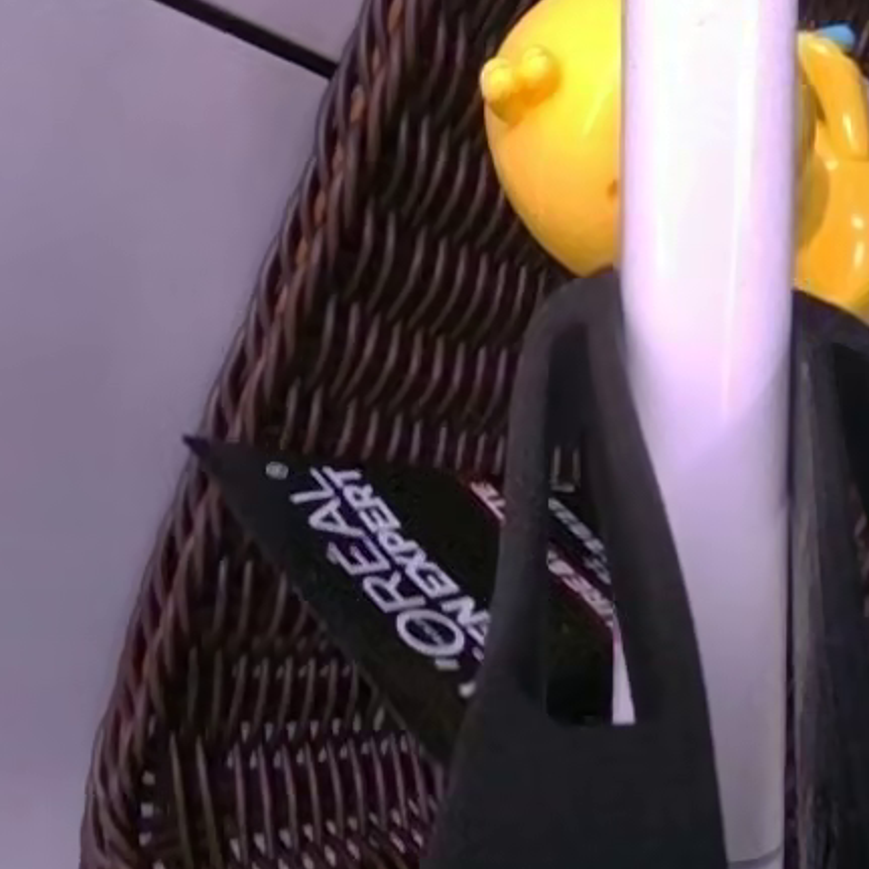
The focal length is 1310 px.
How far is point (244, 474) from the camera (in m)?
0.21
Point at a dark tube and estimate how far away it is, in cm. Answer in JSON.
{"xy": [374, 573], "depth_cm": 19.9}
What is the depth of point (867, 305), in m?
0.24
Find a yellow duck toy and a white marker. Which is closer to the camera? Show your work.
Yellow duck toy: at (555, 117), depth ≈ 19.7 cm
White marker: at (704, 138), depth ≈ 14.3 cm
Compare the depths: 14.3 < 19.7
Closer to the camera: white marker
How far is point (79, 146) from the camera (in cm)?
24.4
